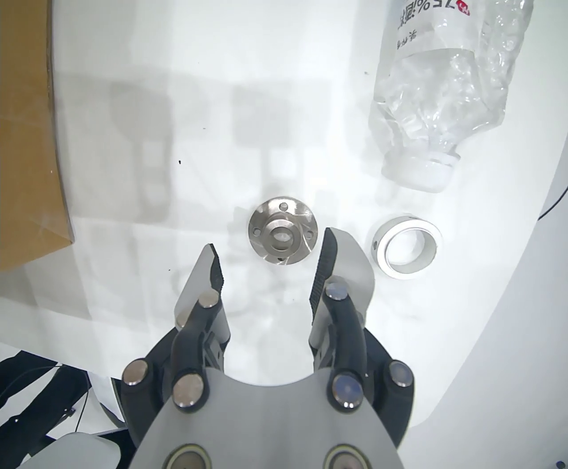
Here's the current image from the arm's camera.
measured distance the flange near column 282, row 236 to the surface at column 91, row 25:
22.6 cm
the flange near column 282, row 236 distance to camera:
17.8 cm
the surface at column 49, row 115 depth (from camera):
16.2 cm
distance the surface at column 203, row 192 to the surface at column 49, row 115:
14.4 cm
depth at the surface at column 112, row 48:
15.1 cm
